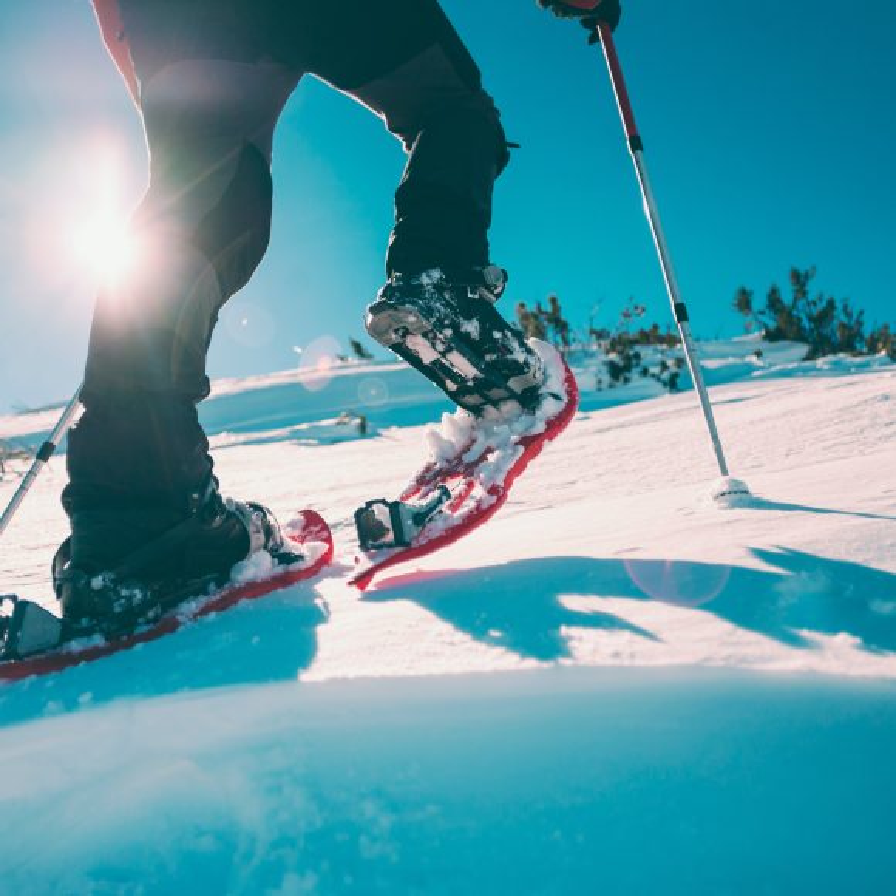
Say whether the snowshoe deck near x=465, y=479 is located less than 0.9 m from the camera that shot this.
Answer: no
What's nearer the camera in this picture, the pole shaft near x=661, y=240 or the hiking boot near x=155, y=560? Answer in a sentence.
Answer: The hiking boot is closer.
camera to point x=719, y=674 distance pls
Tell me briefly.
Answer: Maybe 0.684 m.
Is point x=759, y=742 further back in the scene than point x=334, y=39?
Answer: no
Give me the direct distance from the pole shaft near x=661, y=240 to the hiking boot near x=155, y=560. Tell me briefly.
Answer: Approximately 1.000 m.
